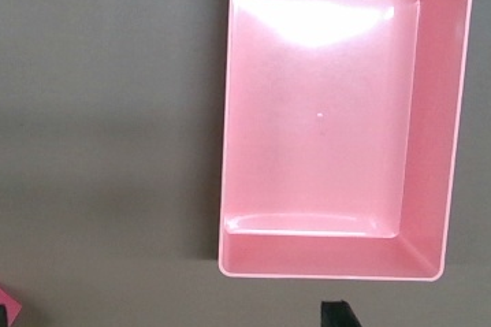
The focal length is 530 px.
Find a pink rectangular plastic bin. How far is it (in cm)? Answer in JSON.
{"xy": [348, 59], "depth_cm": 62.4}
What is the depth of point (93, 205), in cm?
65.1
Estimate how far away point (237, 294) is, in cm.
67.0
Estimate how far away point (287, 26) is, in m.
0.618
